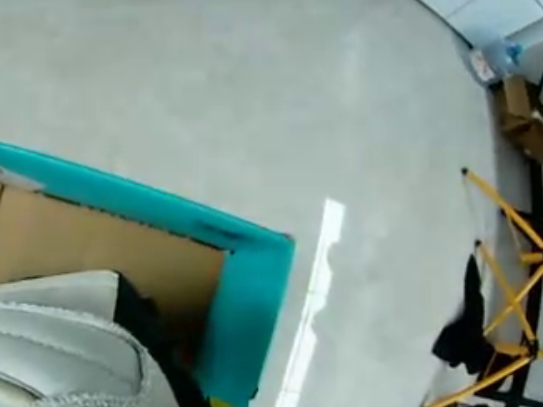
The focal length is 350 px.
1. How much farther than the surface at (42, 130) is the surface at (412, 140) from the camera?
671 millimeters
2. How much farther than the surface at (283, 349) is the surface at (402, 364) from the camera?
225 millimeters
3. How much farther than the surface at (229, 304) is the surface at (24, 12) from the camera?
725 millimeters
4. What distance separates the surface at (42, 130) from the surface at (283, 349)?
1146 millimeters
5. Now find how far the surface at (267, 152) is from the surface at (402, 364).
1090 millimeters
6. I want to know how far the surface at (267, 152) is from the camera.
1303 millimeters
7. Distance of the surface at (24, 12) relative to the surface at (412, 140)?
1817 millimeters
